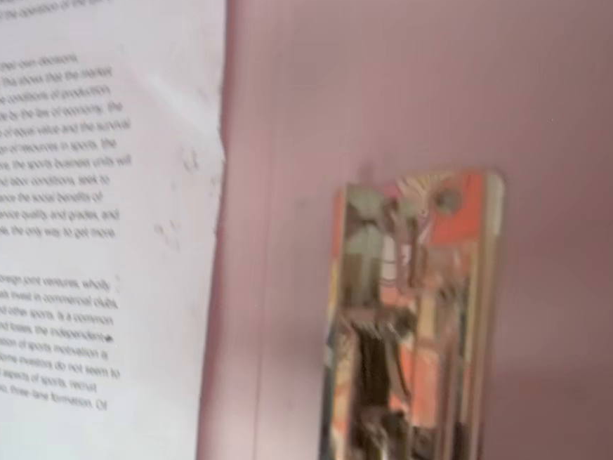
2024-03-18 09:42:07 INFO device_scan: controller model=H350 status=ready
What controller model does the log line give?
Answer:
The log line gives the controller model as H350.
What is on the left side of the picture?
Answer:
A printed sheet of paper
What distance is the surface at x=569, y=158 from the camera at?
Answer:
about 12.2 cm
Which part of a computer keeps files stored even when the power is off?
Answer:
The hard drive or SSD
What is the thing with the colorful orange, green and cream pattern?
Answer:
It is a flat, narrow item with rounded corners and a colorful printed design, but exactly what it is isn't clear.
How far does the point seen at x=409, y=394 lie from the point of view of this shot?
Answer:
about 12.7 cm
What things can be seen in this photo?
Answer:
A white page of printed English text and a narrow, colorful patterned item can be seen on a pinkish surface.
